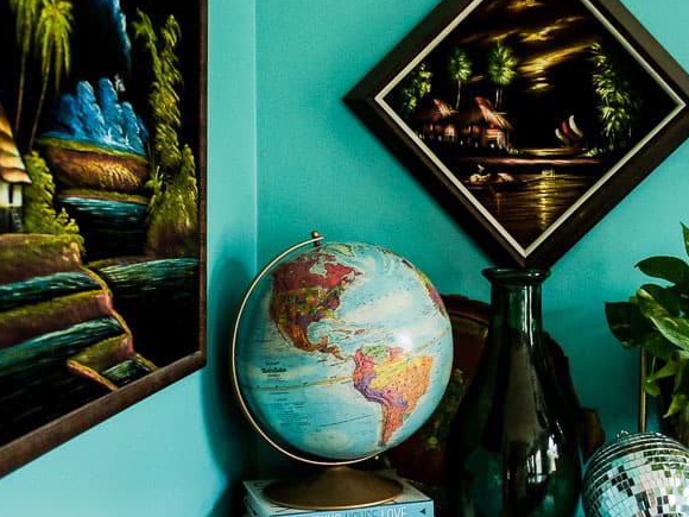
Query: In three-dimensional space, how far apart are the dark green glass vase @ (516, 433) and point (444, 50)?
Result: About 0.61 m apart.
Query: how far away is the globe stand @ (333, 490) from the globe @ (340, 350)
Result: Estimated: 0.21 m.
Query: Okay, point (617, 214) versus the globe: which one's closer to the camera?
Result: The globe, by the look of it.
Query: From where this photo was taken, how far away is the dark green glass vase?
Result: I'd estimate 1.83 m.
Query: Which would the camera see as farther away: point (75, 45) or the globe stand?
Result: My answer is the globe stand.
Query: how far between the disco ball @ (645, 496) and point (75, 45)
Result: Estimated: 0.95 m.
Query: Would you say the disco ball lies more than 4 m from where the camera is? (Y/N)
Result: N
